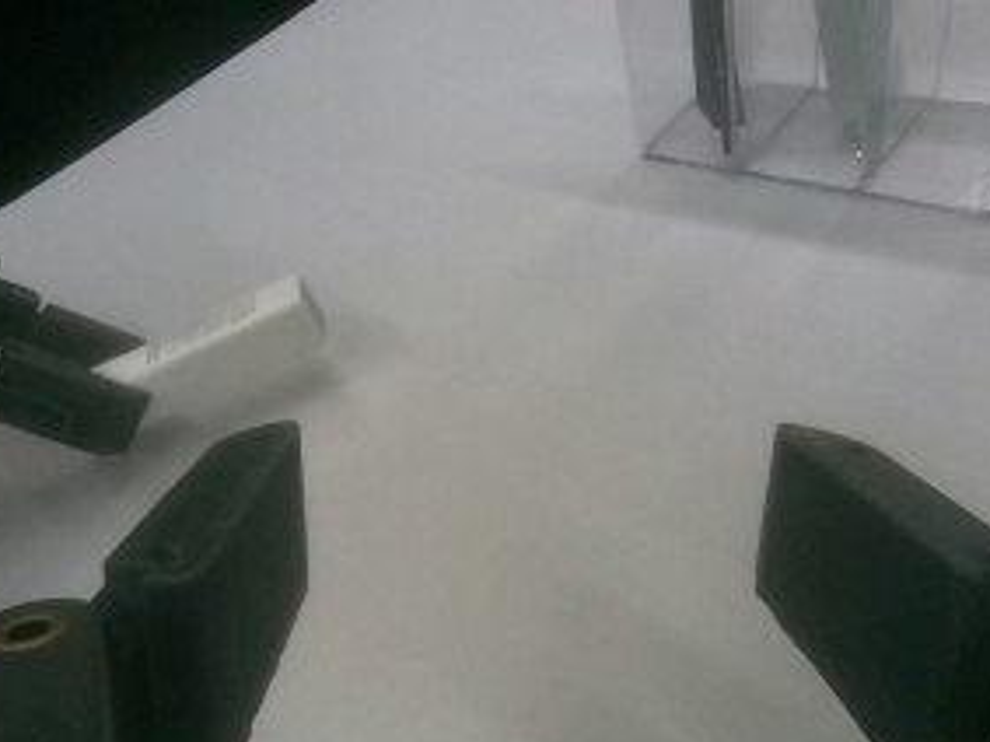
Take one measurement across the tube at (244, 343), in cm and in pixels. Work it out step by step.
Physical span ≈ 5.8 cm
Edge pixels: (150, 391), (316, 308)
Span in the image = √((316 − 150)² + (391 − 308)²) = 186 px
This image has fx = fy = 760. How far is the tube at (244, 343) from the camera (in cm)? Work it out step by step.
Depth = focal length × physical span / span in the image = 760 × 5.8 / 186 = 23.7 cm
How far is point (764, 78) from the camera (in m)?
0.236
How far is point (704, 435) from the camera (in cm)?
19.8
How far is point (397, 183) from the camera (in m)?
0.332
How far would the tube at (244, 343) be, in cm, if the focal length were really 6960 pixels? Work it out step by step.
Depth = focal length × physical span / span in the image = 6960 × 5.8 / 186 = 217.0 cm
